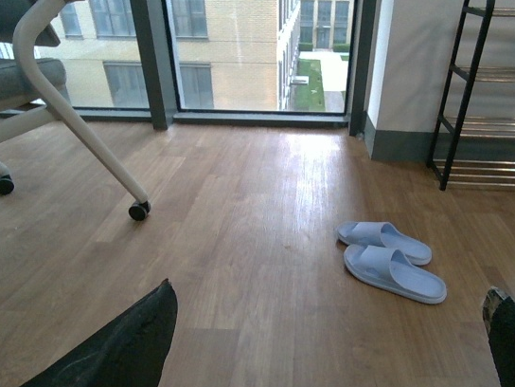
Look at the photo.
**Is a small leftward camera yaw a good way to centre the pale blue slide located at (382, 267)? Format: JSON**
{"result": "no"}

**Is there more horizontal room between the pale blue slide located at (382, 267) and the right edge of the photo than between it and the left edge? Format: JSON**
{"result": "no"}

